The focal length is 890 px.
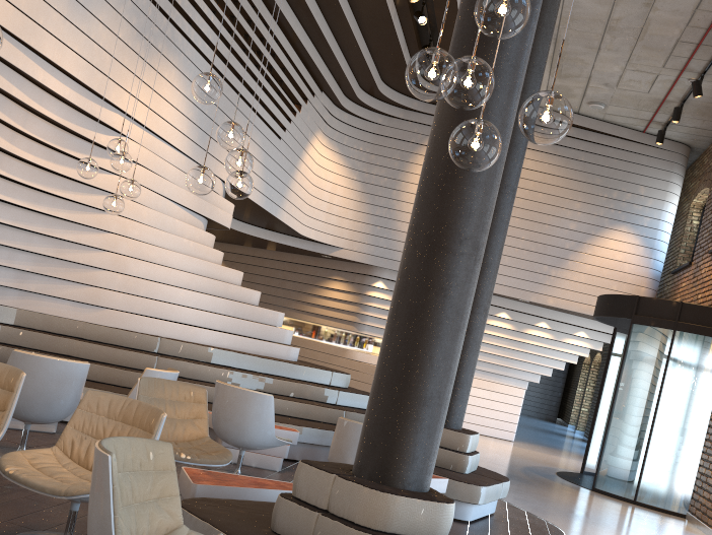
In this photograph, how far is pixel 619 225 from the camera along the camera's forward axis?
55.2 feet

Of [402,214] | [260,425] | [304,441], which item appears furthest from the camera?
[402,214]

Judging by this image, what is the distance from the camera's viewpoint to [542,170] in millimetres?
16762

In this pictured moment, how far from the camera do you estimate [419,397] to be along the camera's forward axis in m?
4.09

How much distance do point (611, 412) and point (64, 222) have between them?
7.99 meters

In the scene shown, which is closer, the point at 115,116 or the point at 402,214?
the point at 115,116

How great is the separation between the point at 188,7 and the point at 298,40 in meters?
3.81

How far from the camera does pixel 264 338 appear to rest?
1009 centimetres

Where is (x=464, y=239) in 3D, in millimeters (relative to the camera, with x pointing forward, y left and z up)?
(4157, -491, 126)

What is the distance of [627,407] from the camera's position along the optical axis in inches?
488

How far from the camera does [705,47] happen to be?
492 inches

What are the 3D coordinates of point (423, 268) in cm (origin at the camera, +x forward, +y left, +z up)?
(415, -31, -1)

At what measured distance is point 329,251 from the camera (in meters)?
16.4

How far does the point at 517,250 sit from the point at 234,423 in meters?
10.6

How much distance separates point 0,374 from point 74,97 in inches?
129

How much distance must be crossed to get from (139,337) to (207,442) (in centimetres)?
296

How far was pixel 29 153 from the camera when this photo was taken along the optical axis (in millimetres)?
7325

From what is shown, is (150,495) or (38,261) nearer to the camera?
(150,495)

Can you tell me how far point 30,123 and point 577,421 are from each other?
23.5m

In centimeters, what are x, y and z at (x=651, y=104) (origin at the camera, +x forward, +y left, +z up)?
(1525, -481, 264)

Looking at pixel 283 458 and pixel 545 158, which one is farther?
pixel 545 158

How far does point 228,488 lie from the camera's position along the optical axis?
491 cm

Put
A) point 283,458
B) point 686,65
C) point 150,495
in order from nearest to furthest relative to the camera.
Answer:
1. point 150,495
2. point 283,458
3. point 686,65
